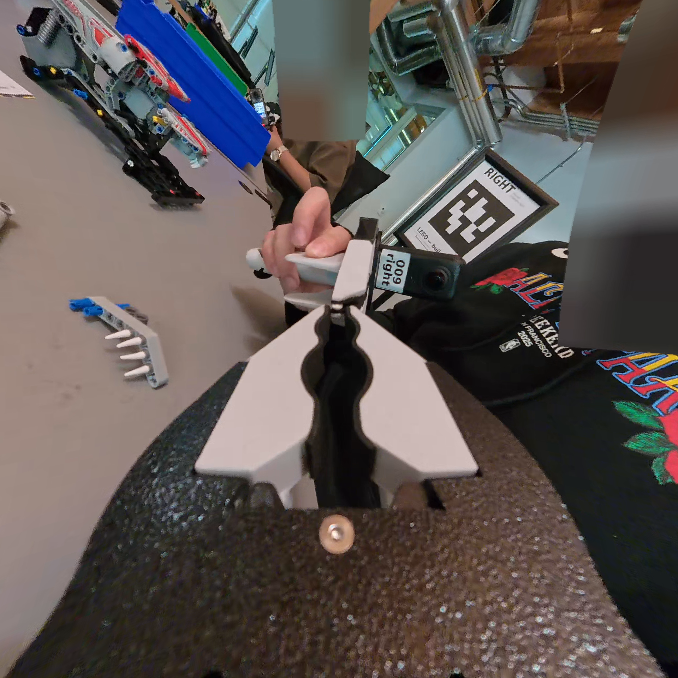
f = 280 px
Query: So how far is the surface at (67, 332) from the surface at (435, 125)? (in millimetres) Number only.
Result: 4437
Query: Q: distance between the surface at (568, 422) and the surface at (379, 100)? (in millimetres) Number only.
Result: 6127
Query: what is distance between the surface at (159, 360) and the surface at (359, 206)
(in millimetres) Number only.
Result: 4216
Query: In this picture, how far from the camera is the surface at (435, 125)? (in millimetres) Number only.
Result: 3485
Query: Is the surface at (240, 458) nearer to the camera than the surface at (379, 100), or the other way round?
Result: surface at (240, 458)
